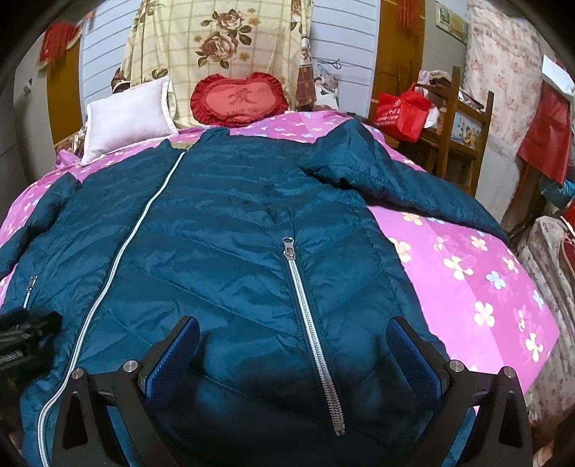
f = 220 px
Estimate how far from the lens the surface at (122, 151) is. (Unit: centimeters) 56.1 cm
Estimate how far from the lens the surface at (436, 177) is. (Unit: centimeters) 38.4 cm
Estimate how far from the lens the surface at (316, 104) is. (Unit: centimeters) 91.9 cm
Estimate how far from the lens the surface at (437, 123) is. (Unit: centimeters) 80.7 cm
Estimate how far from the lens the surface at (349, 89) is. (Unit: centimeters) 96.9 cm
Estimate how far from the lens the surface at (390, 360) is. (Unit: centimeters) 12.4 cm
